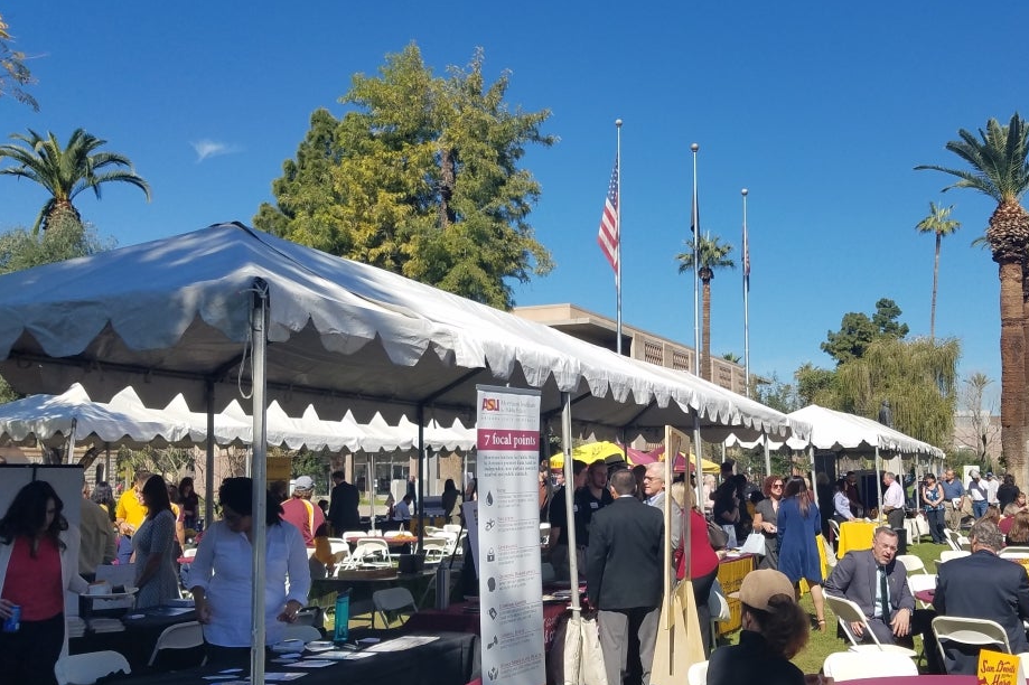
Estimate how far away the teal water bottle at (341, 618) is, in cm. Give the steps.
Edge pixels: (342, 592), (340, 644)
Real size ≈ 29.1 cm
Size in the image = sqrt((342 - 340)^2 + (644 - 592)^2) = 52 px
Focal length ≈ 960 px
Depth = focal length * real size / size in the image = 960 * 29.1 / 52 = 537.2 cm
